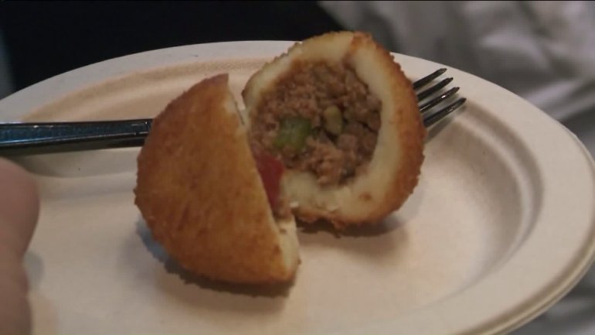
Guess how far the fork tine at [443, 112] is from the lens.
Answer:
About 0.410 m from the camera.
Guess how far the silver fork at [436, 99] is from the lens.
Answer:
About 0.411 m from the camera.
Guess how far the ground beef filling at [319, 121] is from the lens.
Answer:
About 0.368 m from the camera.
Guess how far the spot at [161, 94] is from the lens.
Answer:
About 0.435 m from the camera.
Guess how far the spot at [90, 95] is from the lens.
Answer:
About 0.427 m from the camera.
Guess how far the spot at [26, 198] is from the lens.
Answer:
About 0.313 m from the camera.
